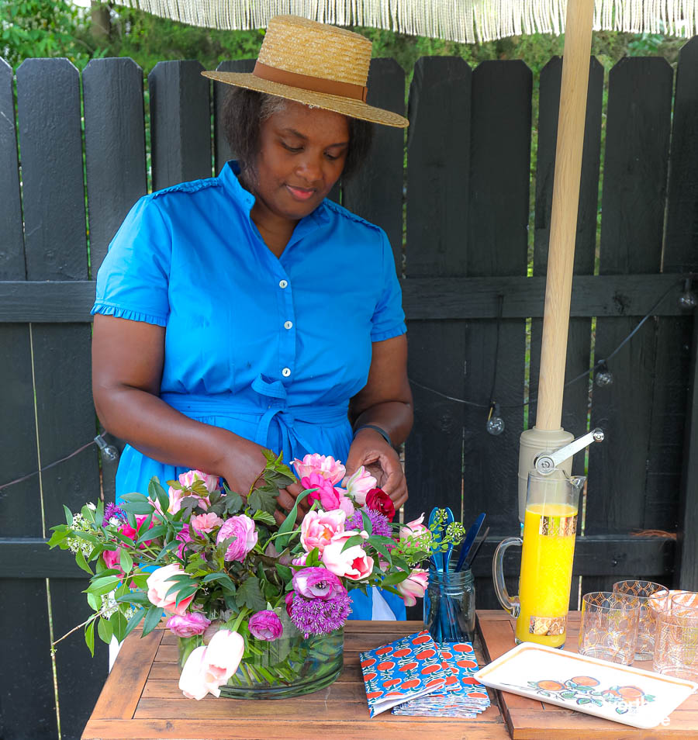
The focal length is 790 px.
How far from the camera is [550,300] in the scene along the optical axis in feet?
5.75

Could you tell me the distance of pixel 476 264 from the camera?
2.45 m

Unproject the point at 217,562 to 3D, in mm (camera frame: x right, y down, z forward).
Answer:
(-184, 270, 1108)

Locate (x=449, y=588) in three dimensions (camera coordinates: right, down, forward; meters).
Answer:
(0.18, 0.39, 1.43)

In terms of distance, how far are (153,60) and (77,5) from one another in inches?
24.6

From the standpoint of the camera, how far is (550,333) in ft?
5.65

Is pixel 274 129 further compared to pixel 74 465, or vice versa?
pixel 74 465

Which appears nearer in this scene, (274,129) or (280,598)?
(280,598)

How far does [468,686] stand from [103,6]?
5.09 metres

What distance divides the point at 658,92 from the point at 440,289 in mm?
881

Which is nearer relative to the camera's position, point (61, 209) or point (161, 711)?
point (161, 711)

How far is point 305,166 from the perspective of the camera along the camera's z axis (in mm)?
1676

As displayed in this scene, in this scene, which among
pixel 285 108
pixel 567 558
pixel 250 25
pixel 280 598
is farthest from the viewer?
pixel 250 25

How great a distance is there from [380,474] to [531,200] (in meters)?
3.42

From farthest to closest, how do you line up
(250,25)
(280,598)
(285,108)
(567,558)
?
(250,25), (285,108), (567,558), (280,598)

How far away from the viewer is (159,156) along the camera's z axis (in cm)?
237

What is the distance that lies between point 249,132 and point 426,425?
114 cm

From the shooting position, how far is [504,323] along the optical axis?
97.7 inches

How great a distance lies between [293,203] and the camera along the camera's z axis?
67.8 inches

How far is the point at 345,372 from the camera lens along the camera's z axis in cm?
180

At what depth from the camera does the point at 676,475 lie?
8.50 ft

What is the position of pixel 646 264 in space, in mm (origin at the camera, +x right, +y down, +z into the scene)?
(927, -327, 2463)

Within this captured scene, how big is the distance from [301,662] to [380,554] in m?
0.21
